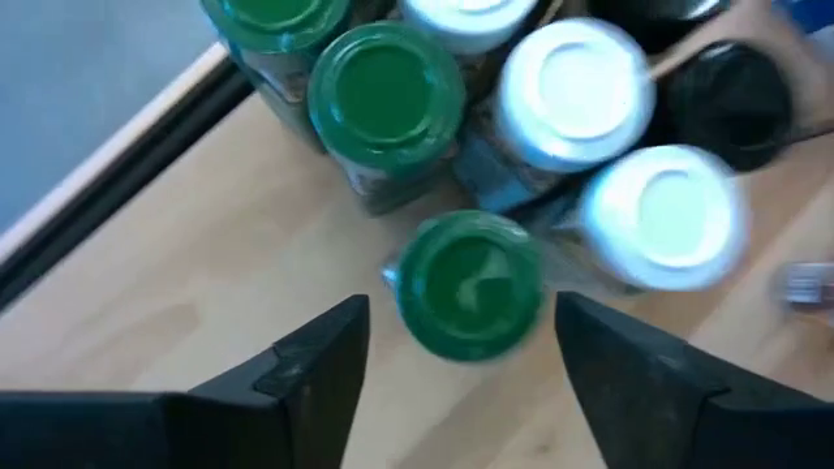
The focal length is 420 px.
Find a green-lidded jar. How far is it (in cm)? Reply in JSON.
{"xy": [469, 287], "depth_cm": 11.9}
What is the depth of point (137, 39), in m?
1.035
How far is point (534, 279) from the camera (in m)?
0.119
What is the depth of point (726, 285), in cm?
28.8
